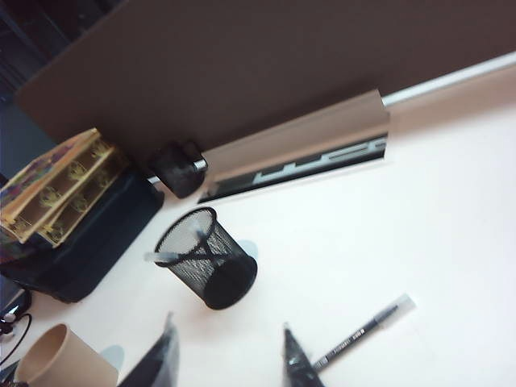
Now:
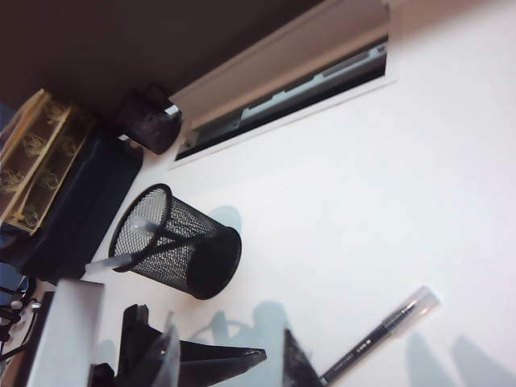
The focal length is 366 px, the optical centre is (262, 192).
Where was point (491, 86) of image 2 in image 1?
[458, 172]
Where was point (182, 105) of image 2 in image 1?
[210, 161]
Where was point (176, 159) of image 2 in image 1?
[198, 202]
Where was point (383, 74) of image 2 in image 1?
[382, 156]
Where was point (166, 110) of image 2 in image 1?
[195, 164]
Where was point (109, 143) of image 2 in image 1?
[139, 182]
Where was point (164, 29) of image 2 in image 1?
[214, 100]
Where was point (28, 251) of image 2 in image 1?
[49, 261]
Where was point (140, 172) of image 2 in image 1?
[160, 211]
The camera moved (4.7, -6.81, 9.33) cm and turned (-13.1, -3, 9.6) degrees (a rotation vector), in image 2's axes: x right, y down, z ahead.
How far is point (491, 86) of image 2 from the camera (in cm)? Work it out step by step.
Match in image 1: (458, 172)
Lens distortion: small
With the camera's turn undone = (458, 172) rotated by (13.1, 3, -9.6) degrees = (480, 46)
Disparity in y = 46 − 86 = -40 px
Pixels from centre = 46 − 192 = -146 px
Depth = (focal length × move down − pixels from centre × move ahead) / disparity = (366 × (-6.81) − (-146) × 9.33) / (-40) = (-2492.46 − (-1362.18)) / (-40) = -1130.28 / (-40) = 28.3 cm
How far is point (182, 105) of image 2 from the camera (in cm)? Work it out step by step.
Match in image 1: (210, 161)
Lens distortion: small
With the camera's turn undone = (210, 161) rotated by (13.1, 3, -9.6) degrees = (216, 82)
Disparity in x = 216 − 182 = 34 px
Pixels from centre = 216 − 262 = -46 px
Depth = (focal length × move right − pixels from centre × move ahead) / disparity = (366 × 4.7 − (-46) × 9.33) / 34 = (1720.2 − (-429.18)) / 34 = 2149.38 / 34 = 63.2 cm
